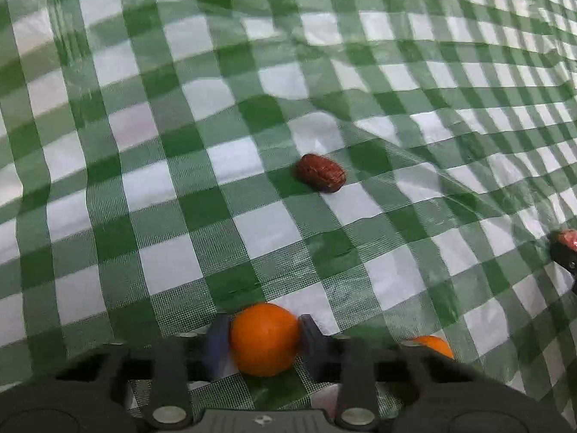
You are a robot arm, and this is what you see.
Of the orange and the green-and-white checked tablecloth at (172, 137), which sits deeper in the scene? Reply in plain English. The green-and-white checked tablecloth, it's more distant.
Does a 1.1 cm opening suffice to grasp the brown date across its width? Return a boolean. false
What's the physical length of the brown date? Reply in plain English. Approximately 3.3 cm.
